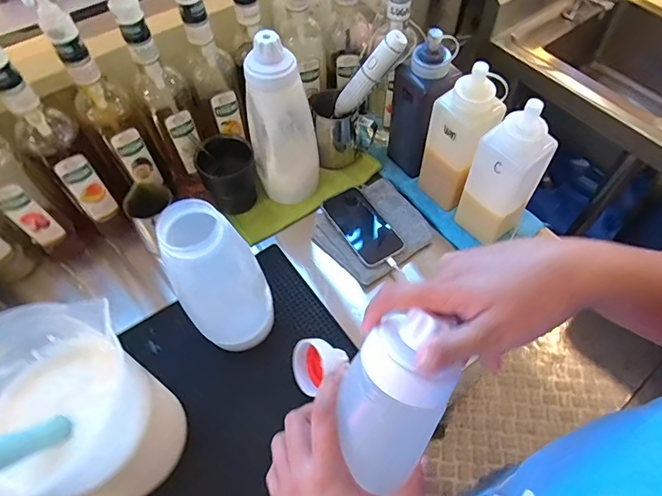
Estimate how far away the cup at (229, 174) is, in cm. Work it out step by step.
Opposite edges: (226, 136), (227, 214)
Physical size ≈ 12.4 cm
Size in pixels = √((227 − 226)² + (214 − 136)²) = 78 px
Focal length ≈ 440 px
Distance = focal length × physical size ÷ size in pixels = 440 × 12.4 ÷ 78 = 69.9 cm
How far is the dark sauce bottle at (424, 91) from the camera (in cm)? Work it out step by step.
Opposite edges: (450, 35), (394, 163)
Physical size ≈ 22.1 cm
Size in pixels = √((450 − 394)² + (163 − 35)²) = 140 px
Distance = focal length × physical size ÷ size in pixels = 440 × 22.1 ÷ 140 = 69.5 cm
